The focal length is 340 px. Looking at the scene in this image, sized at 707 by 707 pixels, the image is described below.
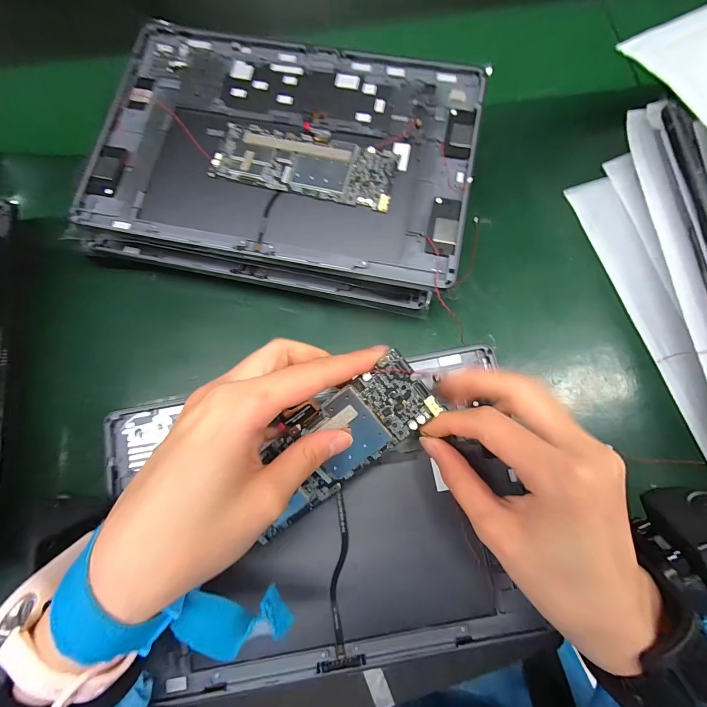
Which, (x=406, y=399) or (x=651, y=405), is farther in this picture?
(x=651, y=405)

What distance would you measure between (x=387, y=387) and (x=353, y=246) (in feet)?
0.322

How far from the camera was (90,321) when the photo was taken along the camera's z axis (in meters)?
0.274

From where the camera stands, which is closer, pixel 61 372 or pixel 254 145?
pixel 254 145

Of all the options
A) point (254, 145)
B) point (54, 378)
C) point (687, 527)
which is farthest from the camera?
point (54, 378)

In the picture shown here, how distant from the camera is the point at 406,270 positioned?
21.6 centimetres

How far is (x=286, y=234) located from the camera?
224 millimetres

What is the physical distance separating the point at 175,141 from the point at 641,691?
15.38 inches

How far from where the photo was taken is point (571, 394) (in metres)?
0.243

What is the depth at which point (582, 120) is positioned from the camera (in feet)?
0.948

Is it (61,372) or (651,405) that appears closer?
(651,405)

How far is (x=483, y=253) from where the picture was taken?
0.269 metres

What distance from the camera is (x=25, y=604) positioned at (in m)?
0.127

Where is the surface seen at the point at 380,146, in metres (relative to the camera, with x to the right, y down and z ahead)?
(0.019, -0.142, 0.233)

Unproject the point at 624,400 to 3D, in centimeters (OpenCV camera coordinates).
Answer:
(19.1, 3.4, 24.0)

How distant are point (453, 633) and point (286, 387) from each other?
0.175 metres

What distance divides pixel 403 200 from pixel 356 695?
0.971 ft

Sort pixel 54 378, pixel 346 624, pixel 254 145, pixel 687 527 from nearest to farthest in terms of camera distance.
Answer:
pixel 687 527, pixel 346 624, pixel 254 145, pixel 54 378

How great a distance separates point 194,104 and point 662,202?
0.344 metres

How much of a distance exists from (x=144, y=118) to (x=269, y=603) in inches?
12.32

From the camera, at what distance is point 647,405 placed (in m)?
0.240

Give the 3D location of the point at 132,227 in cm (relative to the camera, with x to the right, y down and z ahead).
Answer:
(-15.0, -8.6, 23.0)

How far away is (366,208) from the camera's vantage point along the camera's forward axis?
226 mm
